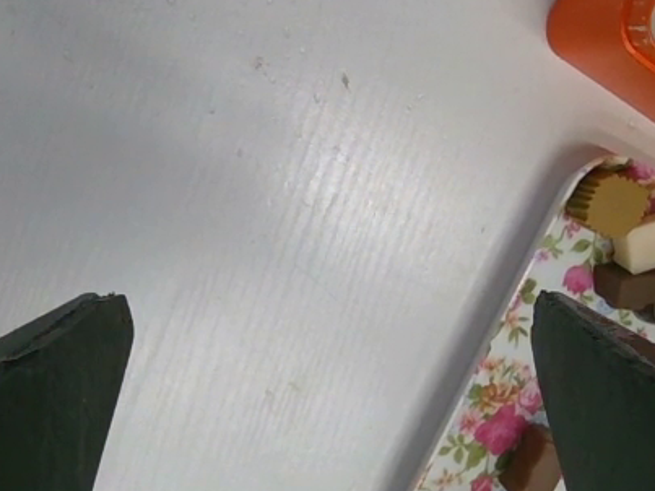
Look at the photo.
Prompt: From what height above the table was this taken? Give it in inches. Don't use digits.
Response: eleven inches

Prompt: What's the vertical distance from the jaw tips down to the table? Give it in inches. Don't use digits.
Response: five inches

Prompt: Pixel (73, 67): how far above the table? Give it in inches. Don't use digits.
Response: zero inches

